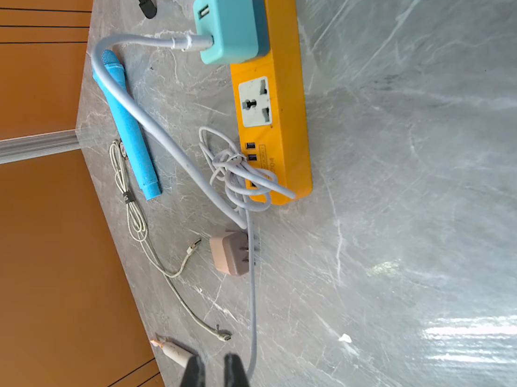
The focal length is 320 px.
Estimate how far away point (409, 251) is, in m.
0.212
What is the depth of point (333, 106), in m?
0.231
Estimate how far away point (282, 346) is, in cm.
35.1
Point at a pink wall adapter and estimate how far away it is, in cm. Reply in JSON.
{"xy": [229, 254], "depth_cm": 34.2}
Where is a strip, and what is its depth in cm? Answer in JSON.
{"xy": [272, 89], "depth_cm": 23.5}
